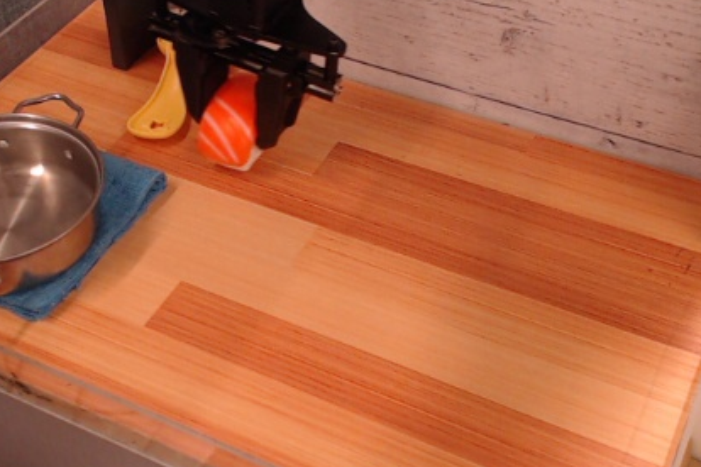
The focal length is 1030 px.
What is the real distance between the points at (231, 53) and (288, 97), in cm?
3.6
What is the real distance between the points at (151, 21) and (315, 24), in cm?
8.5
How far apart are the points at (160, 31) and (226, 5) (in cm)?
5.3
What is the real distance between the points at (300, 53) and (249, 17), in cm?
3.0
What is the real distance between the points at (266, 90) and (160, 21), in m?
0.066
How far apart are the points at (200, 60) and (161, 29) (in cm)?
2.6
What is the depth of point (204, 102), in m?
0.521
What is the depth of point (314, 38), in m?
0.470
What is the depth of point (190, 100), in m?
0.514
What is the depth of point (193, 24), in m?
0.490
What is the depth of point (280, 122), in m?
0.497
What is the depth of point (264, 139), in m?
0.508
